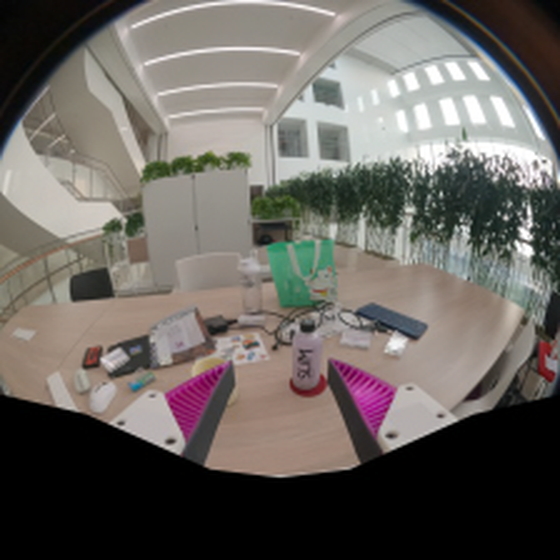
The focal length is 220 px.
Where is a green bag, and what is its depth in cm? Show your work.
Location: (303, 273)
Endpoints: (274, 277), (333, 268)
Size in pixels = √((333 - 274)² + (277 - 268)²) = 60 px
True size ≈ 23.9 cm
Distance from the camera = focal length × true size / size in pixels = 220 × 23.9 / 60 = 87.6 cm
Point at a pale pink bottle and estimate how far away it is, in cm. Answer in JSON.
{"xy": [306, 346], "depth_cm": 43.6}
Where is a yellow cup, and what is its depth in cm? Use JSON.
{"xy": [203, 363], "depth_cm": 45.2}
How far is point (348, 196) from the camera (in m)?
3.585
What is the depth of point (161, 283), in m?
2.899
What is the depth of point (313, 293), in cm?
86.9
